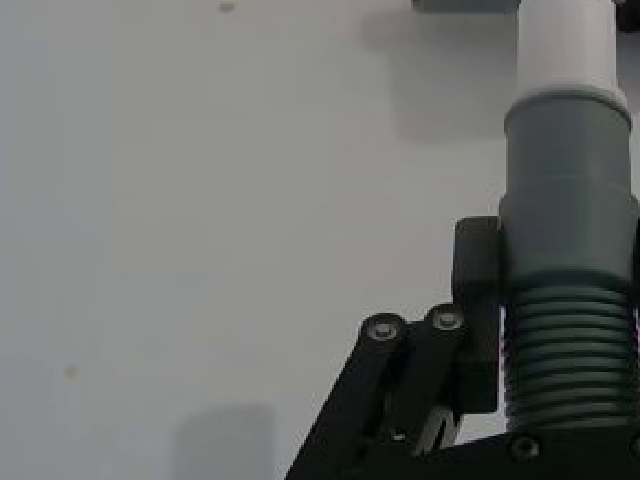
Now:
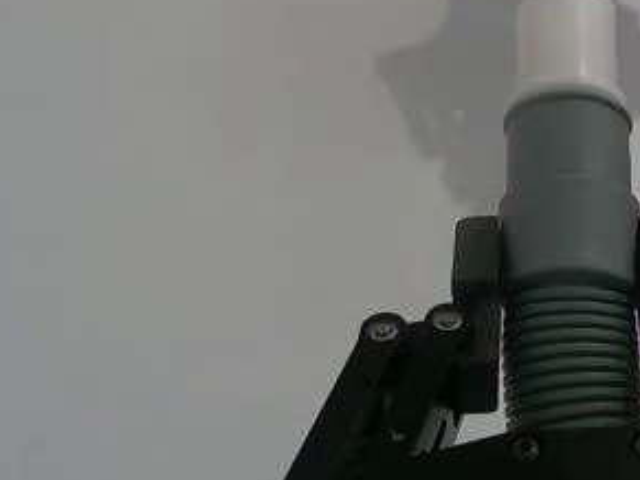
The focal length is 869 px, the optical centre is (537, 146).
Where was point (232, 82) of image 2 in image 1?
[462, 71]
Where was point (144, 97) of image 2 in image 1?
[382, 68]
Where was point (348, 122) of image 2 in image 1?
hidden
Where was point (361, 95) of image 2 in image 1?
hidden
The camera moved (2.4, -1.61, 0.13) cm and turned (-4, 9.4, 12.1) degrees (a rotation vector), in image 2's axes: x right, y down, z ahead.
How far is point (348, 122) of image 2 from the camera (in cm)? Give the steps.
Match in image 1: hidden, so can't triangulate
Depth by eye: about 33.5 cm
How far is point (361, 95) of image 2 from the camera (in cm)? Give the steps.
Match in image 1: hidden, so can't triangulate
Depth by eye: about 34.6 cm
